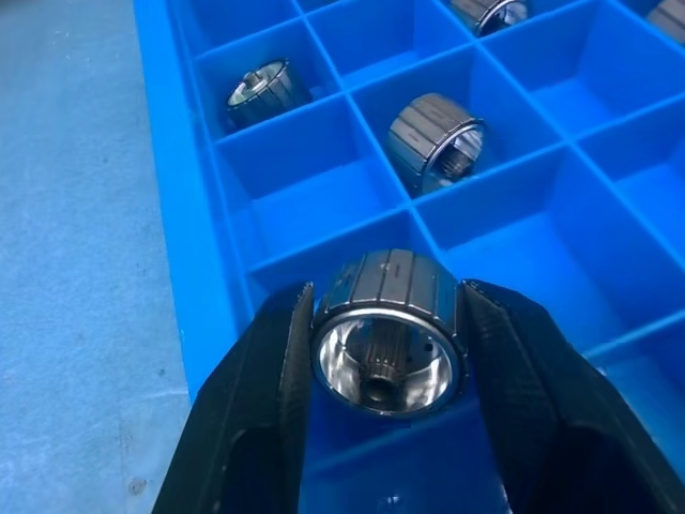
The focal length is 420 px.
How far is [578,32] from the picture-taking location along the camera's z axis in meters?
0.157

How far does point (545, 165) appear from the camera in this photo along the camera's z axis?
0.125 m

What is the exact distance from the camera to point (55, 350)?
16.4 centimetres

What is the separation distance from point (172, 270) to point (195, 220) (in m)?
0.016

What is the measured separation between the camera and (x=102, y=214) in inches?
7.72

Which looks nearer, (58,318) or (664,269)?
(664,269)

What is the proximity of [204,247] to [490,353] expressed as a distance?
72 mm

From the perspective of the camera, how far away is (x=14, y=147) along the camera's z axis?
23.7 centimetres

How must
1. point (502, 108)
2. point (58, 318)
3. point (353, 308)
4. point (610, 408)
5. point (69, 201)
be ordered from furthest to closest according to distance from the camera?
point (69, 201), point (58, 318), point (502, 108), point (353, 308), point (610, 408)

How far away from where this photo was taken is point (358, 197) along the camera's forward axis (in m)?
0.163

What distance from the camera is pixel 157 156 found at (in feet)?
0.415

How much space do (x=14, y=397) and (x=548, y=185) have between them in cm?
20.7

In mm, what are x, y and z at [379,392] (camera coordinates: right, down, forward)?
(8, 31, 97)

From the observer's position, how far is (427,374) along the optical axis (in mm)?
95

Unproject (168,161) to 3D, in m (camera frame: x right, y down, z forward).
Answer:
(-0.052, -0.030, 0.125)

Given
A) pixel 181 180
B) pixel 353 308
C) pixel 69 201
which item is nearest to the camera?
pixel 353 308

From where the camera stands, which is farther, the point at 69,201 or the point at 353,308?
the point at 69,201

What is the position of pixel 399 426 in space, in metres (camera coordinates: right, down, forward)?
(0.014, 0.042, 0.105)

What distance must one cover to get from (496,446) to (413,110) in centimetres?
10.6

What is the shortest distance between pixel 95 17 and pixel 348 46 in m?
0.222

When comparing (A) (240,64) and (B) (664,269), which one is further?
(A) (240,64)

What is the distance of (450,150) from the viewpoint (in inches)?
5.59

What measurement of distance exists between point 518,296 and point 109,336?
15.1 cm
